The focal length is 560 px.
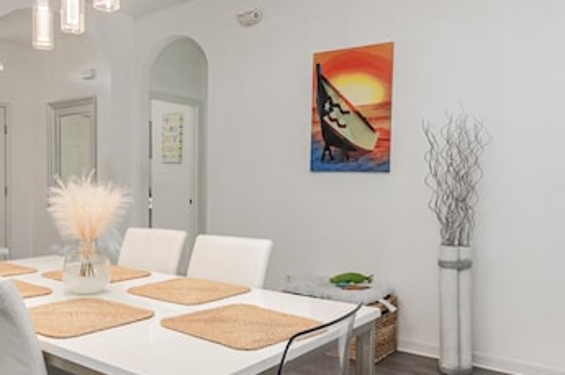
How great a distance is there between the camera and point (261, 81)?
171 inches

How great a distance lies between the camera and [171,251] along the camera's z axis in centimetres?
269

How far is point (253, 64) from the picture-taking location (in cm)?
438

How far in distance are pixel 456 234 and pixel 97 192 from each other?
2.23 meters

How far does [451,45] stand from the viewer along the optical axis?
3.60 m

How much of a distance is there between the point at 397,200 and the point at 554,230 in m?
0.88

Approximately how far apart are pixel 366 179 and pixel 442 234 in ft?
2.14

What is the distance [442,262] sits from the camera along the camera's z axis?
3390 mm

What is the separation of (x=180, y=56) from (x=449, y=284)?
370 cm

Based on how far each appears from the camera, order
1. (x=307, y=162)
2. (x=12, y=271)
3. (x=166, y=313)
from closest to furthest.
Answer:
1. (x=166, y=313)
2. (x=12, y=271)
3. (x=307, y=162)

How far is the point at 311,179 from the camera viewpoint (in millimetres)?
4113

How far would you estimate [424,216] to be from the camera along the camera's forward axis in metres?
3.69

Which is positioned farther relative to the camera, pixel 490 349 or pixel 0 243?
pixel 0 243

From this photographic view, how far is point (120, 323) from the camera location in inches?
62.4

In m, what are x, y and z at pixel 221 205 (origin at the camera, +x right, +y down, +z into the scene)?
(-0.51, 0.15, 4.58)

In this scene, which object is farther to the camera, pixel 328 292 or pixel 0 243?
pixel 0 243

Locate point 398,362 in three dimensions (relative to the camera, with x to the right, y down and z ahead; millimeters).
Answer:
(687, 1066, 3572)

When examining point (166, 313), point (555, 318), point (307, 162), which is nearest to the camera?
point (166, 313)

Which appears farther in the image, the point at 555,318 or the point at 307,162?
the point at 307,162

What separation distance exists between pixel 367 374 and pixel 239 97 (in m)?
3.01

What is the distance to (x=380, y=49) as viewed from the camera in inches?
149

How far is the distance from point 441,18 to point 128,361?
10.0 ft

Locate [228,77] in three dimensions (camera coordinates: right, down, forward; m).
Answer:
(-0.45, -0.89, 4.52)
